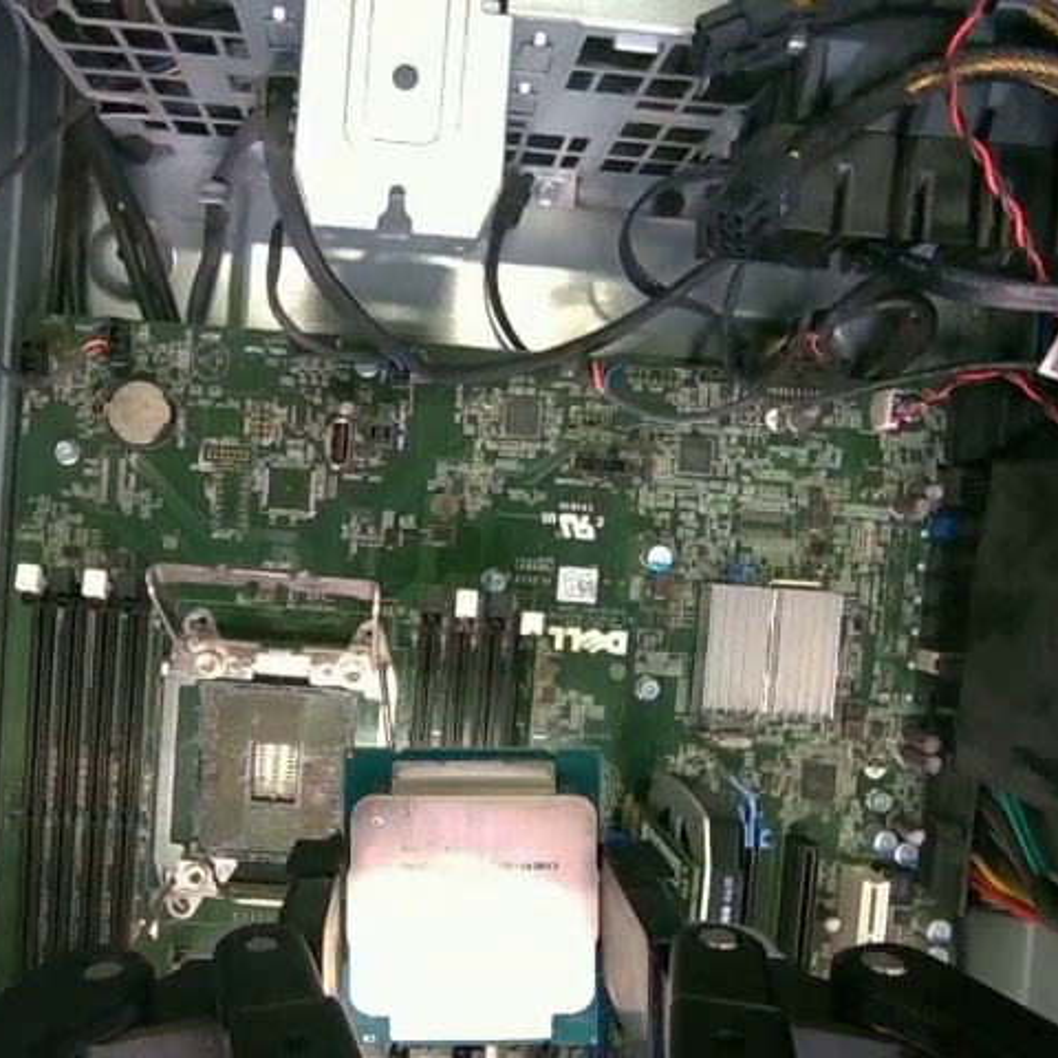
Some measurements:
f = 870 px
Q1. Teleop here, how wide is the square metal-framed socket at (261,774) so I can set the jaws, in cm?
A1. 7.7 cm

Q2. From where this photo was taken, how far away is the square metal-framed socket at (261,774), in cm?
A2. 28.7 cm

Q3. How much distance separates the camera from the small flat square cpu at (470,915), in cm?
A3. 14.7 cm

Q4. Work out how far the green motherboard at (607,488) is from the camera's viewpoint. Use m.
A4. 0.290 m

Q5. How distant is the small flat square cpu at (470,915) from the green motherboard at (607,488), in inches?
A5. 6.8 in

